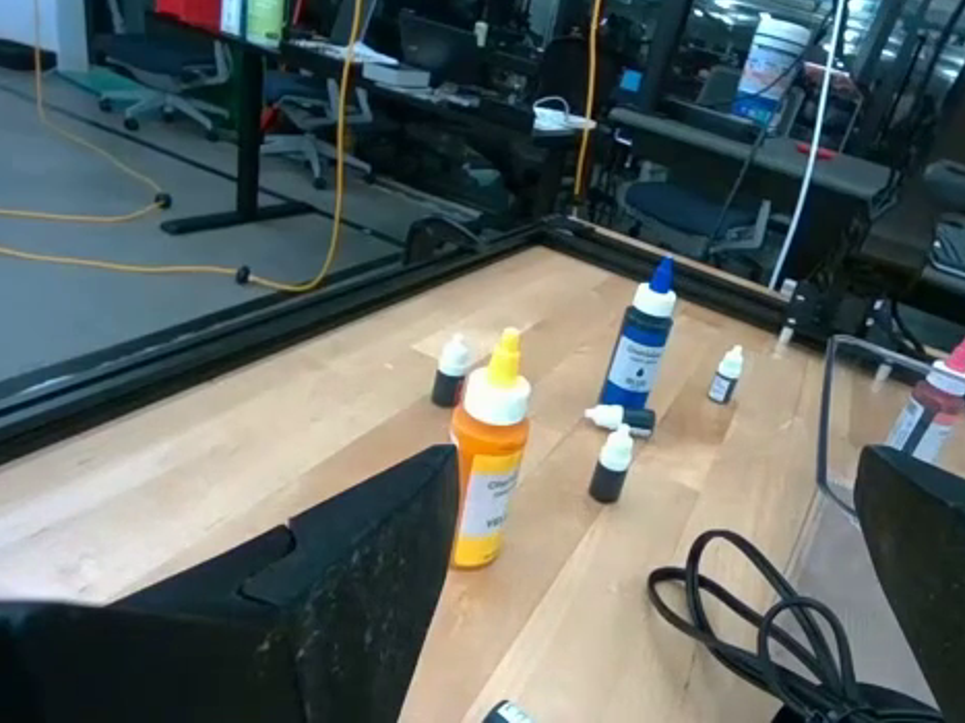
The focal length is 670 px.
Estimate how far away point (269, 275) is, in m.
2.44
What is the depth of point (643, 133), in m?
1.08
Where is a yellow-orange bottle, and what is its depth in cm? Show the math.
Location: (488, 420)
Endpoints: (458, 446), (522, 450)
Size in the image = √((522 − 458)² + (450 − 446)²) = 64 px
Physical size ≈ 2.8 cm
Distance = focal length × physical size / size in the image = 670 × 2.8 / 64 = 29.3 cm
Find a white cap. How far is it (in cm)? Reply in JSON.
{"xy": [618, 451], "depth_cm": 39.7}
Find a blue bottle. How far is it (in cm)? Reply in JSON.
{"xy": [645, 329], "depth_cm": 45.0}
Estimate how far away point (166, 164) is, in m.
3.15
